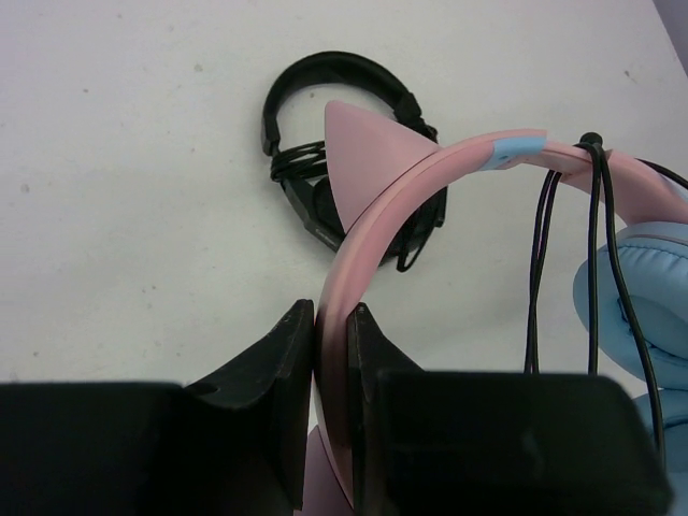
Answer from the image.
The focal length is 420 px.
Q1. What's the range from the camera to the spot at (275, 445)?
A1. Depth: 6.7 cm.

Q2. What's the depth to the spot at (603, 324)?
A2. It's roughly 19.7 cm from the lens.

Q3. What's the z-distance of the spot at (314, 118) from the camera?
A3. Looks like 40.9 cm.

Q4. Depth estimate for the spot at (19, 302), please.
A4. 31.7 cm.

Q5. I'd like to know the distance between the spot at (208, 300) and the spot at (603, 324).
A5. Approximately 28.5 cm.

